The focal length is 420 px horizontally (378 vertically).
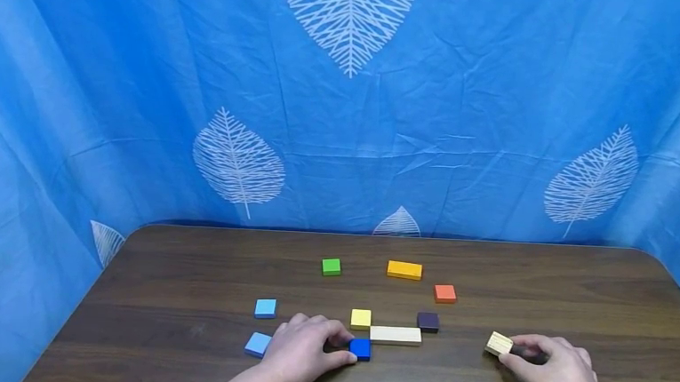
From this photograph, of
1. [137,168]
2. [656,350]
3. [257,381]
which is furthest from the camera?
[137,168]

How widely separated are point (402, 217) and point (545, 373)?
1.265 feet

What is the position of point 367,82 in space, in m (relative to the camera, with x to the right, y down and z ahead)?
(0.040, -0.176, 0.604)

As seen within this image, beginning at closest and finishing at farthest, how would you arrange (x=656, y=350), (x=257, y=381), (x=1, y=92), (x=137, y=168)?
(x=257, y=381) → (x=1, y=92) → (x=656, y=350) → (x=137, y=168)

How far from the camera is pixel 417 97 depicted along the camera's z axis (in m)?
0.623

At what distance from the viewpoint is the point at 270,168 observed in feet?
2.393

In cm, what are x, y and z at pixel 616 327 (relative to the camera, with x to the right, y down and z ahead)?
(42.7, 23.4, 63.1)

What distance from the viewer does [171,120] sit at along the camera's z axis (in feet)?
2.270

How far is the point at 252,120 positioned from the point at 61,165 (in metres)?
0.304

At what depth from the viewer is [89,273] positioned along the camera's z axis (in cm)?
70.3

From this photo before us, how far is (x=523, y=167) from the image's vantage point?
2.256 ft

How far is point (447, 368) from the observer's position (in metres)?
0.583

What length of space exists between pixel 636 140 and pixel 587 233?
0.241 m

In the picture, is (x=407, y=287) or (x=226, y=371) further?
(x=407, y=287)

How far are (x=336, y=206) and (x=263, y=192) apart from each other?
0.455 ft

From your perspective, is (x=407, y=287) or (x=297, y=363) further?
(x=407, y=287)

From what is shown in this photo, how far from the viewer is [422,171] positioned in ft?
2.392

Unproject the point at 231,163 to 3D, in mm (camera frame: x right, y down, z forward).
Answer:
(-187, -53, 728)

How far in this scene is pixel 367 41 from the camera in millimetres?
559

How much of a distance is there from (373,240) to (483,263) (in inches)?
7.97

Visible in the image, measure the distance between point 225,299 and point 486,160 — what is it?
0.502 metres

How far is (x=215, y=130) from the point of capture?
679 millimetres

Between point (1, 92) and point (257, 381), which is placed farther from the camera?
point (1, 92)
